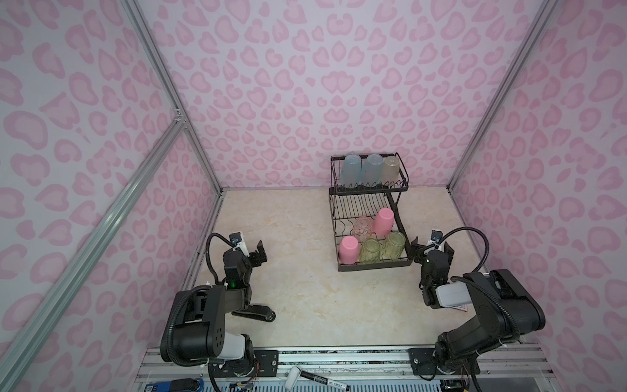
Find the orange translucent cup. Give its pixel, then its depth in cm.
(363, 225), 101.7 cm
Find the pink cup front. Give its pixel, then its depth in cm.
(349, 246), 87.6 cm
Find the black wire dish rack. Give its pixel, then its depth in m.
(369, 224), 1.039 m
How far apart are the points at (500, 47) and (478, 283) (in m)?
0.784
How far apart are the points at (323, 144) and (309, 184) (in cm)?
25.0
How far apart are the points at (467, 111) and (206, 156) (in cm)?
111.4
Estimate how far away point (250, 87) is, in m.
0.892
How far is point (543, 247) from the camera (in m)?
0.769
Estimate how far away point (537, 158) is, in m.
0.783
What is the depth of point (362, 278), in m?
0.923
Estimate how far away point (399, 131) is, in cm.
103.2
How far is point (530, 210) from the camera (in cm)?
81.3
